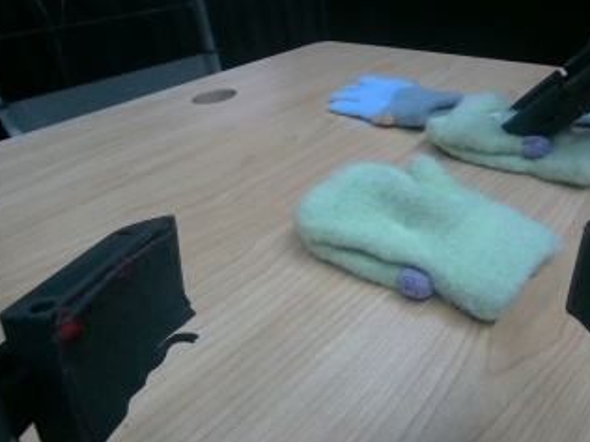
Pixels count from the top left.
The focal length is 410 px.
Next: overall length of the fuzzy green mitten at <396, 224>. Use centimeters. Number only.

10.4

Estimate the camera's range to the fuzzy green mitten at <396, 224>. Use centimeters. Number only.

19.1

